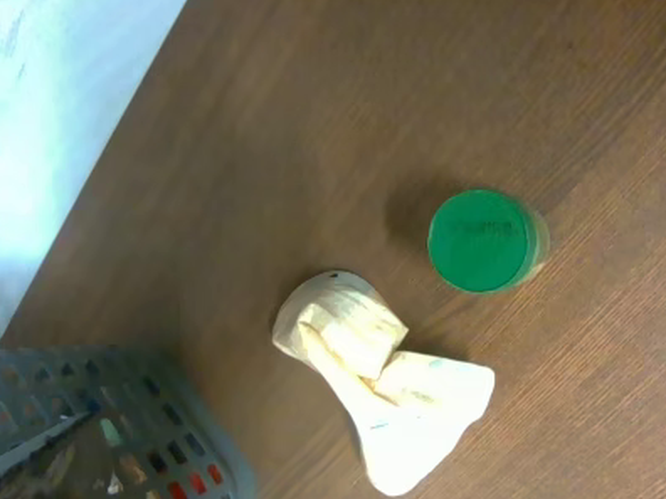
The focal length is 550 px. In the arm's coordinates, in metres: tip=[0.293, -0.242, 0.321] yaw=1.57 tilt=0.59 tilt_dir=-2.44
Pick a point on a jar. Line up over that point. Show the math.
Jar: at (485, 242)
Where the gripper would land: (581, 296)
Gap right in the image ~ -0.050 m
Gap up in the image ~ 0.038 m
Image right, in the arm's axes = (cos(yaw), sin(yaw)) = (cos(1.57), sin(1.57)) = (0.001, 1.000)
Image up, in the arm's axes = (-sin(yaw), cos(yaw)) = (-1.000, 0.001)
Move = gap right * image right + gap up * image up = -0.050 * (0.001, 1.000) + 0.038 * (-1.000, 0.001) = (-0.038, -0.050) m
Target = tip + move = (0.293, -0.242) + (-0.038, -0.050) = (0.255, -0.292) m
Distance to move = sqrt((-0.038)**2 + (-0.050)**2) = 0.063 m
Lined up before the move (within 0.02 m)? 0.063 >= 0.02, so no
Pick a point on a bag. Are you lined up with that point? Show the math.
Bag: at (389, 393)
Where the gripper would land: (581, 296)
Gap right in the image ~ -0.128 m
Gap up in the image ~ -0.073 m
Image right, in the arm's axes = (cos(yaw), sin(yaw)) = (cos(1.57), sin(1.57)) = (0.001, 1.000)
Image up, in the arm's axes = (-sin(yaw), cos(yaw)) = (-1.000, 0.001)
Move = gap right * image right + gap up * image up = -0.128 * (0.001, 1.000) + (-0.073) * (-1.000, 0.001) = (0.073, -0.128) m
Target = tip + move = (0.293, -0.242) + (0.073, -0.128) = (0.366, -0.370) m
Distance to move = sqrt(0.073**2 + (-0.128)**2) = 0.147 m
Lined up (within 0.02 m)? 0.147 >= 0.02, so no
